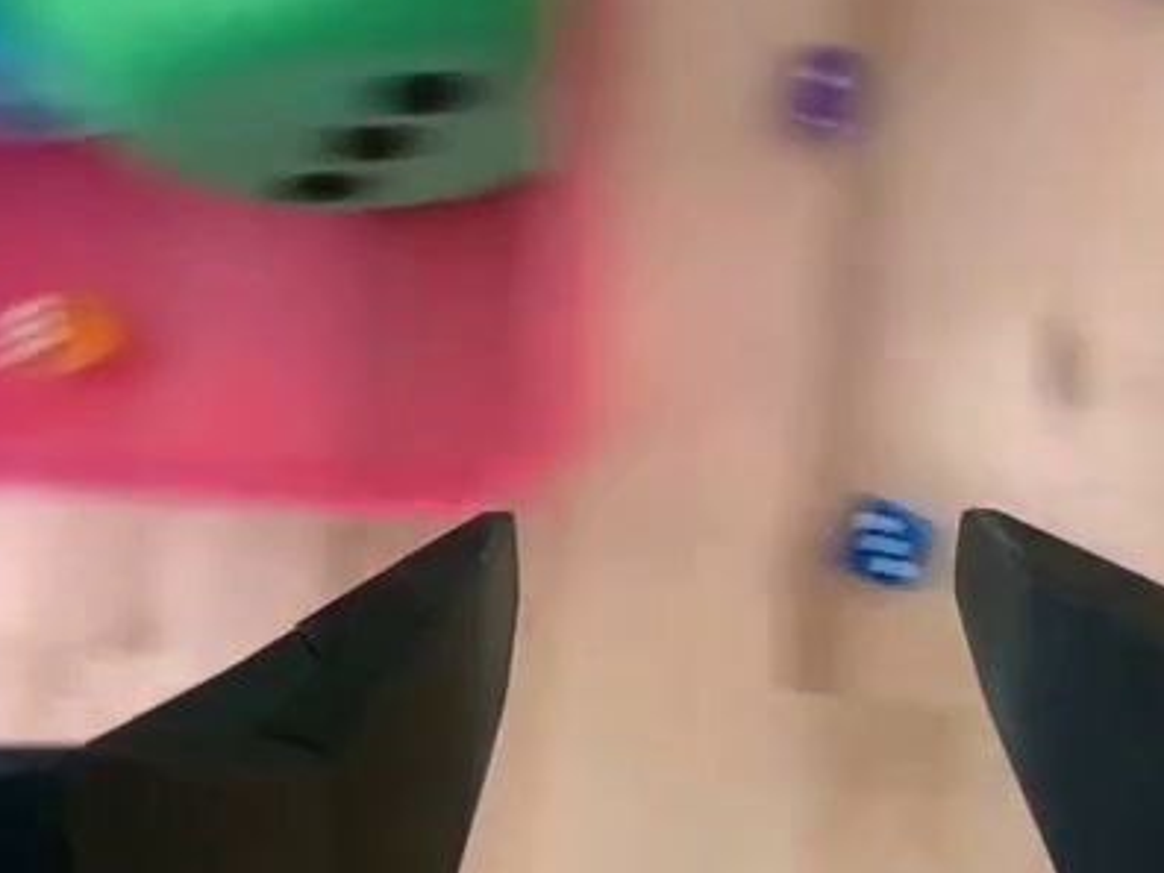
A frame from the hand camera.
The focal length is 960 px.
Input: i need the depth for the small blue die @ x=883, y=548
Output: That's 17.4 centimeters.
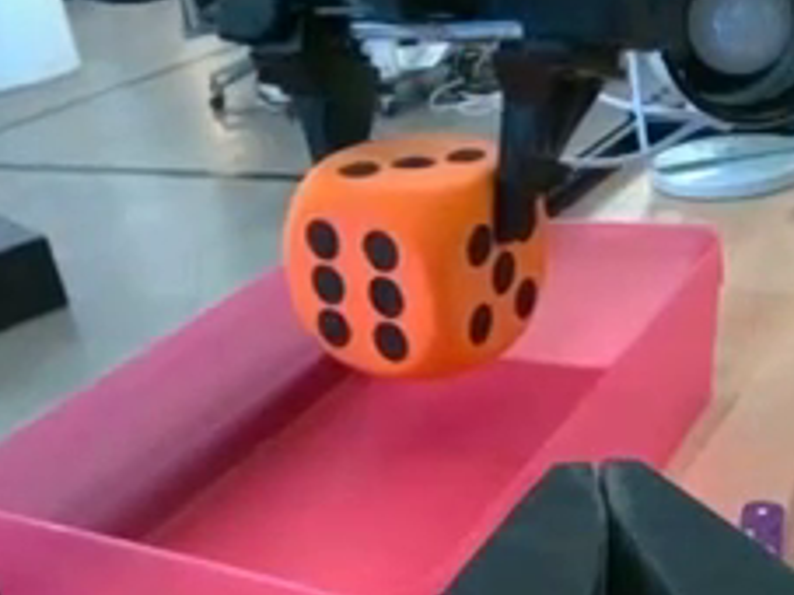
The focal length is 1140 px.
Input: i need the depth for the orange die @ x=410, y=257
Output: That's 40.9 centimeters.
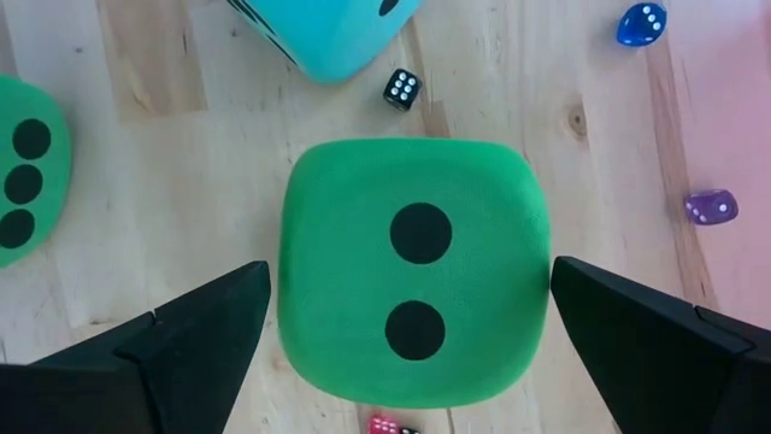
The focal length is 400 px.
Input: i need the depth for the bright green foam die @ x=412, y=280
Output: That's 10.8 centimeters.
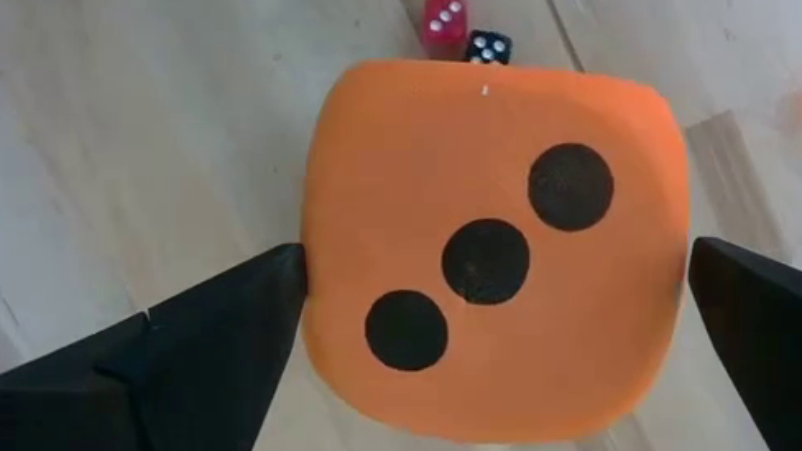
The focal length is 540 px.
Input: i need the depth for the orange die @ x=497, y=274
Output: That's 10.6 centimeters.
